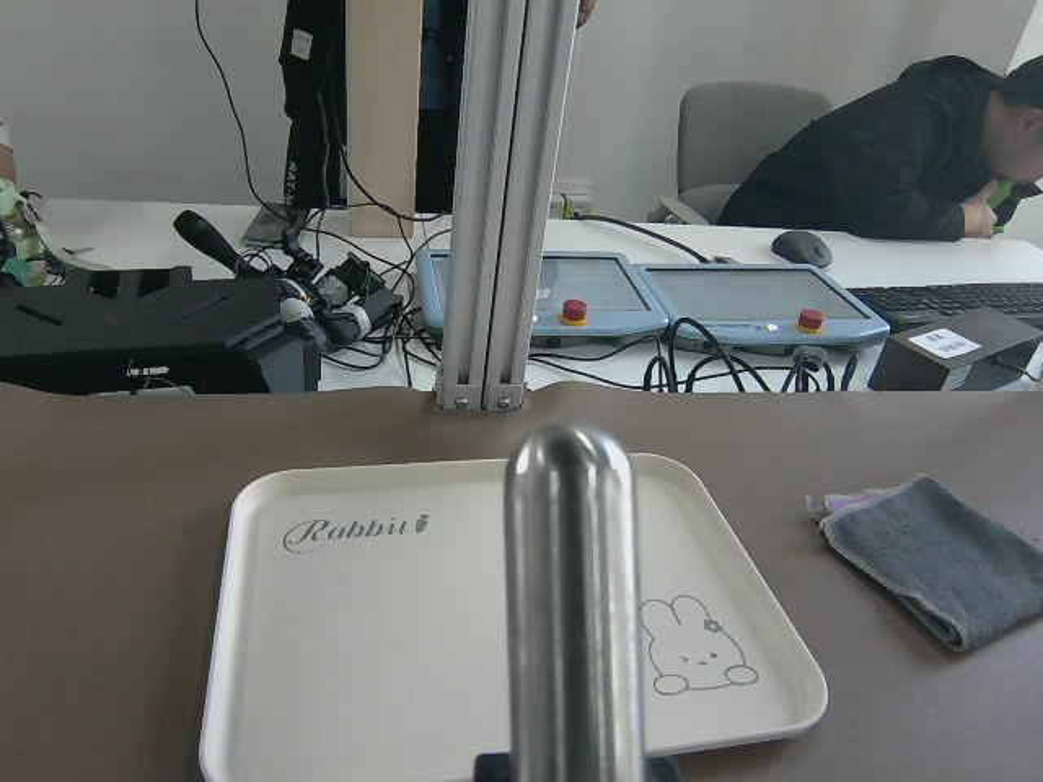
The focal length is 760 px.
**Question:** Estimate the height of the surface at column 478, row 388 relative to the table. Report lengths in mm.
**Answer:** 24 millimeters

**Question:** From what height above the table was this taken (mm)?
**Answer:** 329 millimeters

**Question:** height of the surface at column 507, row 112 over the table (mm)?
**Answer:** 226 millimeters

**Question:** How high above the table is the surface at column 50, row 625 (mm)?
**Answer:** 0 millimeters

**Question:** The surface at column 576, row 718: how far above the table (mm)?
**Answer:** 251 millimeters

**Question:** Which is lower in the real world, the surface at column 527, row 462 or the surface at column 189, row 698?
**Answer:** the surface at column 189, row 698

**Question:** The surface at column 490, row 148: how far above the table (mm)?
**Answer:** 202 millimeters

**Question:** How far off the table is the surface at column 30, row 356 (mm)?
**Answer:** 19 millimeters

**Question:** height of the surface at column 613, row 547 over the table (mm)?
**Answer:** 265 millimeters

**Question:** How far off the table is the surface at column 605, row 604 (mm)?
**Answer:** 261 millimeters

